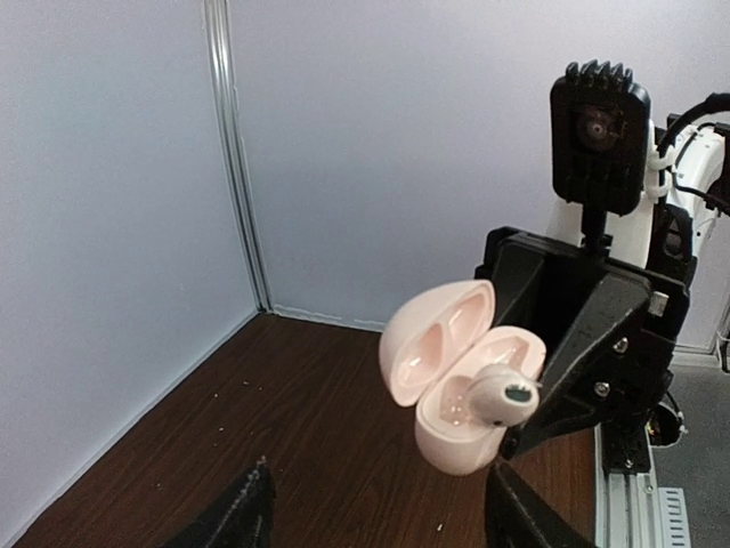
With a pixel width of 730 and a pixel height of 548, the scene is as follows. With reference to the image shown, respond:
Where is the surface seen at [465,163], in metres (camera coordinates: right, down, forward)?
(0.151, -0.203, 0.608)

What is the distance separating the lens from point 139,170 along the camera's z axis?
0.561 metres

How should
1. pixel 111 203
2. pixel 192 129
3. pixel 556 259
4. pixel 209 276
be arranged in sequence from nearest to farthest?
pixel 556 259
pixel 111 203
pixel 192 129
pixel 209 276

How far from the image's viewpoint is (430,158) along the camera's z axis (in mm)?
626

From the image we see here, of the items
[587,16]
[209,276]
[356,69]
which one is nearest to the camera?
[587,16]

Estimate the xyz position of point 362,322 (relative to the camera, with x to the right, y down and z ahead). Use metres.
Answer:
(-0.027, 0.076, 0.800)

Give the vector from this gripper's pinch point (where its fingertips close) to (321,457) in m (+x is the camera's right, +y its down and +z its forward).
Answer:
(-0.075, 0.182, 0.397)

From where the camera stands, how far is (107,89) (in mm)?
464

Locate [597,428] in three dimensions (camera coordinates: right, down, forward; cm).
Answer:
(32.1, 20.6, 46.7)

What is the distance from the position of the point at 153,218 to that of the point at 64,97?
0.889ft

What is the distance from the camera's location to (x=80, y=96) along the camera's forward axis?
42.1 centimetres

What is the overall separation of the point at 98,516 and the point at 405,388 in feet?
1.876

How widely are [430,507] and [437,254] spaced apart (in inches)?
17.32

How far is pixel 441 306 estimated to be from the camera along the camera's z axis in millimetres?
102

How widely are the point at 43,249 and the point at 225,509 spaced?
573 mm

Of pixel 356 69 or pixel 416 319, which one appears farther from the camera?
pixel 356 69

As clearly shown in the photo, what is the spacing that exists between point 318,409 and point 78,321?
41.1 centimetres

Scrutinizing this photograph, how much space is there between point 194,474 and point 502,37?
2.617 ft

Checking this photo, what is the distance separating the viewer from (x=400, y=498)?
42.2 centimetres

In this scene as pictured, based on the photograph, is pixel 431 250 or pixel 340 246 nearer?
pixel 431 250

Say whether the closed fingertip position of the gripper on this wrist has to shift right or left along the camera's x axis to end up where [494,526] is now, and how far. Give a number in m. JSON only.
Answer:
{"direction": "right", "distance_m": 0.029}

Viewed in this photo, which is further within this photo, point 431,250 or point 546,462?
point 431,250

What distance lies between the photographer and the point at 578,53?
45.6 centimetres

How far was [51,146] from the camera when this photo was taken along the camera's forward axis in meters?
0.397

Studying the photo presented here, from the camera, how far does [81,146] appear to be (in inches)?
17.55

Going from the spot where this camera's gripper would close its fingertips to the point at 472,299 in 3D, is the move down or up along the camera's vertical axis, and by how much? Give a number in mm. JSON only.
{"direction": "up", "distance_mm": 49}

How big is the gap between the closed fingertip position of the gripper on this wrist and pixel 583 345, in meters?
0.076
